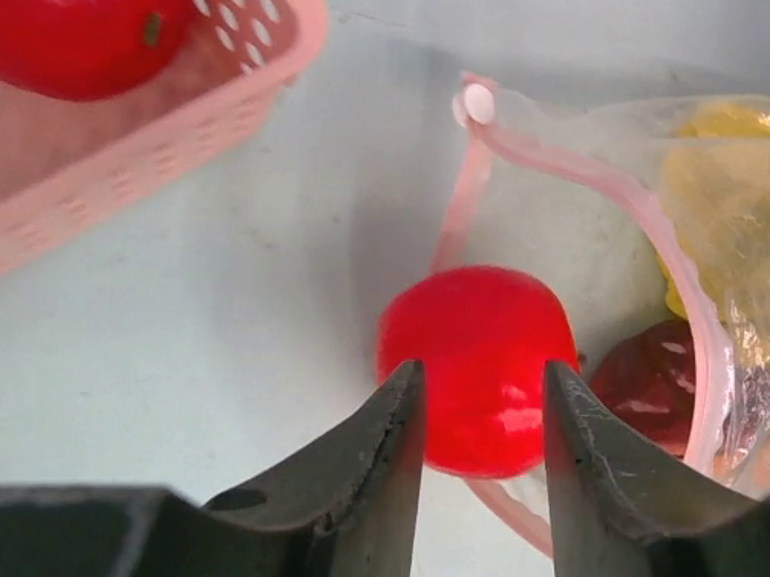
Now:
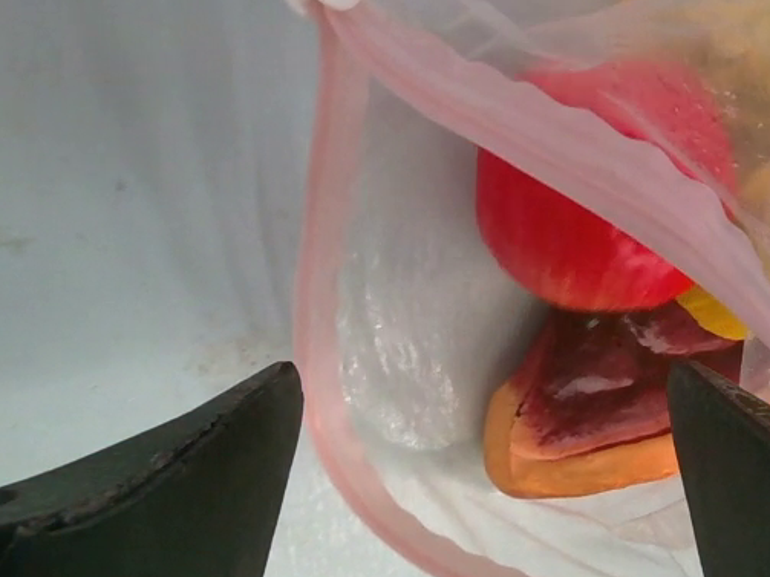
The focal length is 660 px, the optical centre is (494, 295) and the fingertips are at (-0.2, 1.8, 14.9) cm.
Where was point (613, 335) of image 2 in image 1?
[657, 373]
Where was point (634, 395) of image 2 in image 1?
[671, 421]
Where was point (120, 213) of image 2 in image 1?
[332, 237]
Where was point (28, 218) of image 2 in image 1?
[279, 231]
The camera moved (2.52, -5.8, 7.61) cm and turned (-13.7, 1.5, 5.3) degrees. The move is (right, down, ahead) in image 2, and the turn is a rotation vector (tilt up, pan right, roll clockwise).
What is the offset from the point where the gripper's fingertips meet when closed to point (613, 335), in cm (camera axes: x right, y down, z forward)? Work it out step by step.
Match in image 1: (657, 373)
Lens distortion: small
Without the rotation = (657, 373) rotated by (13.7, -1.5, -5.3) degrees = (638, 200)
Parallax in y = 200 - 335 = -135 px
Pixels from centre = 200 - 295 = -95 px
Depth = (focal length * move down - pixels from centre * move ahead) / parallax = (660 * (-5.8) - (-95) * 7.61) / (-135) = (-3828 - (-722.95)) / (-135) = -3105.05 / (-135) = 23.0 cm
Right of the camera = (x - centre x) * depth / focal length = (613 - 494) * 23.0 / 660 = 4.1 cm
Down from the camera = (y - centre y) * depth / focal length = (335 - 295) * 23.0 / 660 = 1.4 cm
Offset = (right, down, depth) - fingertips = (4.1, 1.4, 23.0) - (-0.2, 1.8, 14.9) = (4.3, -0.4, 8.1) cm
Is that point where the fingertips would close? no
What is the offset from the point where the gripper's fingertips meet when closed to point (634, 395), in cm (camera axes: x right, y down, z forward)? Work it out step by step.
Match in image 1: (671, 421)
Lens distortion: small
Without the rotation = (671, 421) rotated by (13.7, -1.5, -5.3) degrees = (654, 246)
Parallax in y = 246 - 395 = -149 px
Pixels from centre = 246 - 295 = -49 px
Depth = (focal length * move down - pixels from centre * move ahead) / parallax = (660 * (-5.8) - (-49) * 7.61) / (-149) = (-3828 - (-372.89)) / (-149) = -3455.11 / (-149) = 23.2 cm
Right of the camera = (x - centre x) * depth / focal length = (634 - 494) * 23.2 / 660 = 4.9 cm
Down from the camera = (y - centre y) * depth / focal length = (395 - 295) * 23.2 / 660 = 3.5 cm
Offset = (right, down, depth) - fingertips = (4.9, 3.5, 23.2) - (-0.2, 1.8, 14.9) = (5.1, 1.7, 8.3) cm
Is that point where the fingertips would close? no
